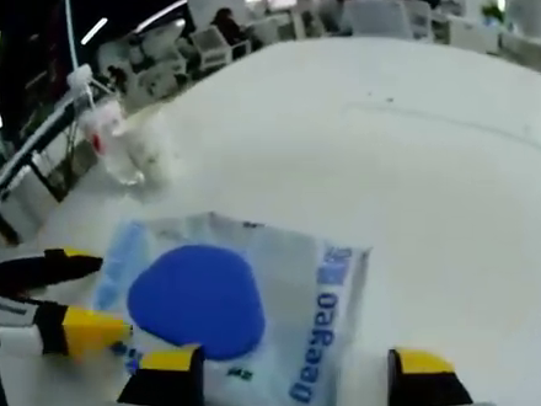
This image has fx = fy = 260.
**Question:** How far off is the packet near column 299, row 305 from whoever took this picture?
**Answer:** about 0.131 metres

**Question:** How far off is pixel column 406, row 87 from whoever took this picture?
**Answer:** about 0.337 metres

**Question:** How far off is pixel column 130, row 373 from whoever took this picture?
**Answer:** about 0.134 metres

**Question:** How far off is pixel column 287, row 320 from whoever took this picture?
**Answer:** about 0.129 metres

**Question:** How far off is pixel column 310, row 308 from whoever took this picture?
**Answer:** about 0.126 metres

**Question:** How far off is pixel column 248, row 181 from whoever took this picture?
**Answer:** about 0.247 metres

